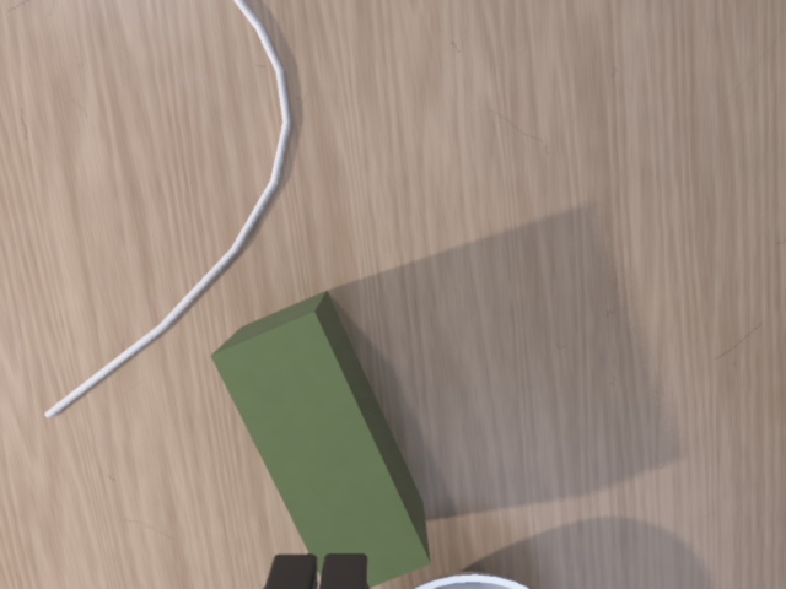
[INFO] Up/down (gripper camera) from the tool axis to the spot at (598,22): up
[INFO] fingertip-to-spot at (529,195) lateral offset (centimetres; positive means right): 7.5
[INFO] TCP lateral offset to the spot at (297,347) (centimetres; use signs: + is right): -1.9
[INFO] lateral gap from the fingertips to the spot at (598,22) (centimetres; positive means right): 10.0
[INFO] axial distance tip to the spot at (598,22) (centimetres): 15.5
